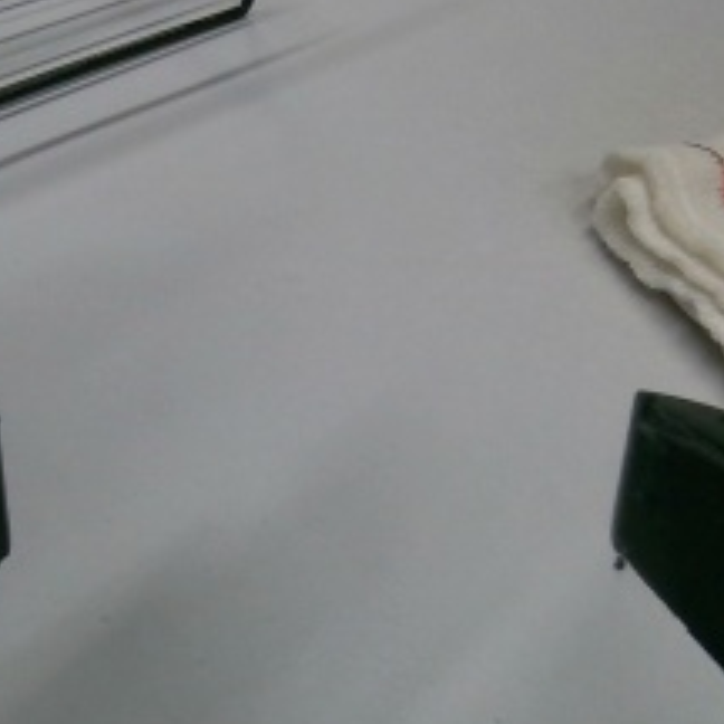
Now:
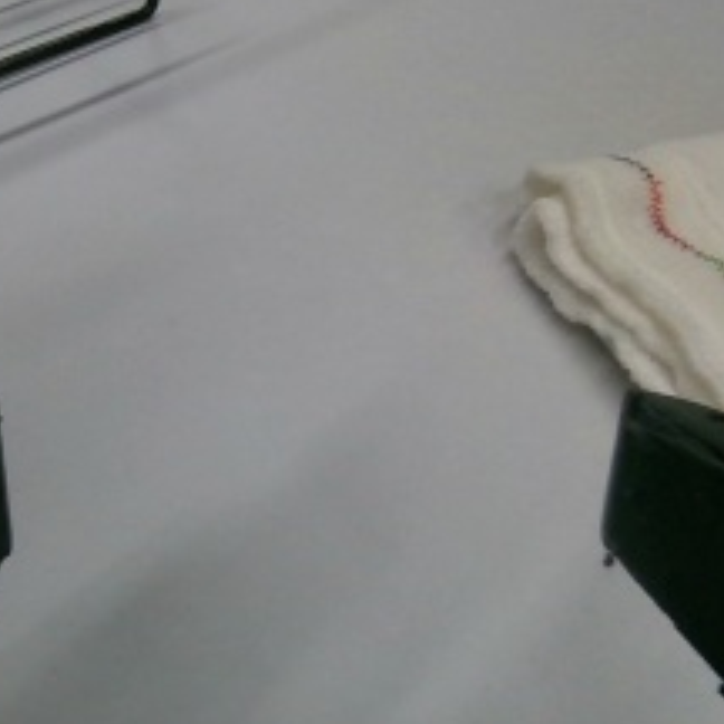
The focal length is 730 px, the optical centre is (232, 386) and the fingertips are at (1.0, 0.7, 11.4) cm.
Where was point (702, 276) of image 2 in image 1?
out of view
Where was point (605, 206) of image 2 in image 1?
[681, 185]
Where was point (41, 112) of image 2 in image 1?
[143, 99]
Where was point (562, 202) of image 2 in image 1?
[642, 181]
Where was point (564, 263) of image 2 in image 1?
[645, 235]
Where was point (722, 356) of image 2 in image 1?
out of view
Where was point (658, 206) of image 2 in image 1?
out of view
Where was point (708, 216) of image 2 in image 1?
out of view
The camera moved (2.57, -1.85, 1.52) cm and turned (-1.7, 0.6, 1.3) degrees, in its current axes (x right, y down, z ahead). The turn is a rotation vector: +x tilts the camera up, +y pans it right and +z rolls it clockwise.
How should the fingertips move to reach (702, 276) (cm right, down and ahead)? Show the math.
Same point in image 1: out of view, so can't triangulate
Estimated depth ≈ 17.3 cm
Right of the camera = (x - centre x) · depth / focal length = (702 - 232) · 17.3 / 730 = 11.1 cm
Down from the camera = (y - centre y) · depth / focal length = (276 - 386) · 17.3 / 730 = -2.6 cm
Offset = (right, down, depth) - fingertips = (11.1, -2.6, 17.3) - (1.0, 0.7, 11.4) = (10.1, -3.3, 5.9) cm
Between the fingers? no
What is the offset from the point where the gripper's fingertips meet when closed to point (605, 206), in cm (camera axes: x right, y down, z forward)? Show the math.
Same point in image 1: (681, 185)
Lens distortion: small
Corrected for the turn = (681, 185) rotated by (1.7, -0.6, -1.3) degrees = (670, 153)
Shift in x = 670 - 605 = 65 px
Pixels from centre = 670 - 232 = 438 px
Depth = (focal length · move right - pixels from centre · move ahead) / shift = (730 · 2.57 - 438 · 1.52) / 65 = (1876.1 - 665.76) / 65 = 1210.34 / 65 = 18.6 cm
Right of the camera = (x - centre x) · depth / focal length = (605 - 232) · 18.6 / 730 = 9.5 cm
Down from the camera = (y - centre y) · depth / focal length = (206 - 386) · 18.6 / 730 = -4.6 cm
Offset = (right, down, depth) - fingertips = (9.5, -4.6, 18.6) - (1.0, 0.7, 11.4) = (8.5, -5.3, 7.2) cm
Between the fingers? no
